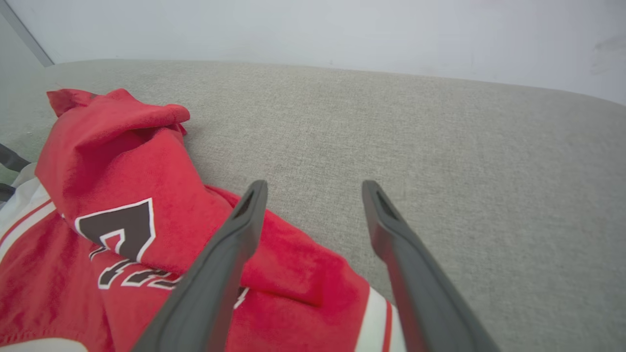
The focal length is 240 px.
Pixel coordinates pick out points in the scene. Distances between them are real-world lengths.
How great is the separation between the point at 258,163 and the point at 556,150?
281 millimetres

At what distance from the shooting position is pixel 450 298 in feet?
0.20

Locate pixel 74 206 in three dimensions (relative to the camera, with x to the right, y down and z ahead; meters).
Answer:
(-0.157, 0.021, 0.151)

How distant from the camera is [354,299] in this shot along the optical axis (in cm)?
12.0

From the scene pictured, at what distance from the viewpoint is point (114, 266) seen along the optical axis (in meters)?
0.13

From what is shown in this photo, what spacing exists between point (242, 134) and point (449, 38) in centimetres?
42.9

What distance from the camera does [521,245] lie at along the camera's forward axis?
0.16 metres

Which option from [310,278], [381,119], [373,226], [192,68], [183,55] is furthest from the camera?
[183,55]

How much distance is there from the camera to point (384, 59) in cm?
48.9

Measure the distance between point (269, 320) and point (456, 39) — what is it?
0.53m

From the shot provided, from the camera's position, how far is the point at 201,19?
0.53m

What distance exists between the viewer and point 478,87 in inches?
12.23

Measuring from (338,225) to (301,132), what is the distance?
110mm

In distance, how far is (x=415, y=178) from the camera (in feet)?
0.64

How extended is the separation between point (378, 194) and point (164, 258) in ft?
0.42

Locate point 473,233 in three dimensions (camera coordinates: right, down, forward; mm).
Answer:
(113, 42, 164)

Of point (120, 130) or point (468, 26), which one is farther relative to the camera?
point (468, 26)

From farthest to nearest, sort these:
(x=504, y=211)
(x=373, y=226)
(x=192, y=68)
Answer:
1. (x=192, y=68)
2. (x=504, y=211)
3. (x=373, y=226)

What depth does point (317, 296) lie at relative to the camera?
0.427 feet

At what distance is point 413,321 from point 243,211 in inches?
2.56

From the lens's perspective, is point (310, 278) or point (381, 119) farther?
point (381, 119)

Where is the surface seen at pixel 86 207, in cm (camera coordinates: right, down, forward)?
(-15.1, 2.2, 15.3)

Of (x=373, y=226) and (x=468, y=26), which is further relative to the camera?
(x=468, y=26)
